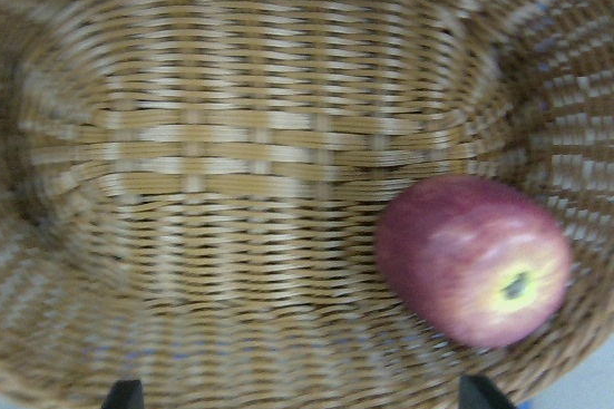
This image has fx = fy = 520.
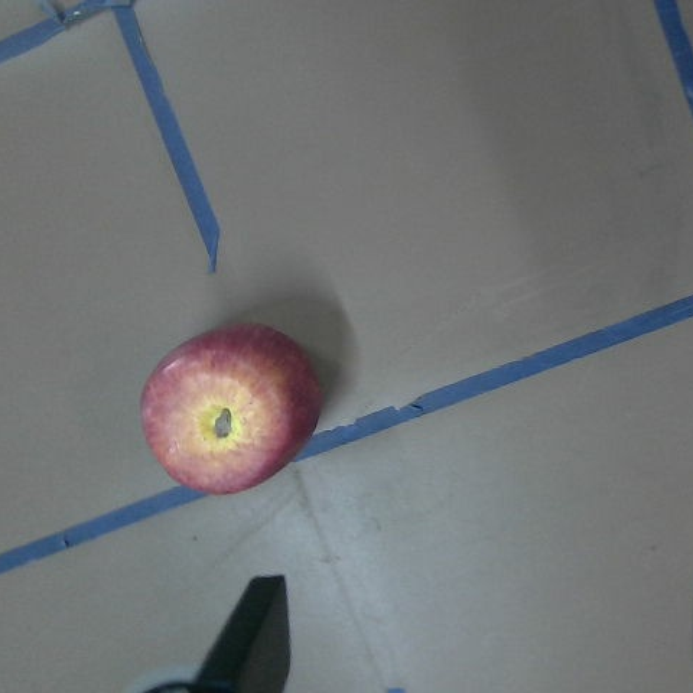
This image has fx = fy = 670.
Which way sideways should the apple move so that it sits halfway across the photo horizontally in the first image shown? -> Left
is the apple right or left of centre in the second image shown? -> Left
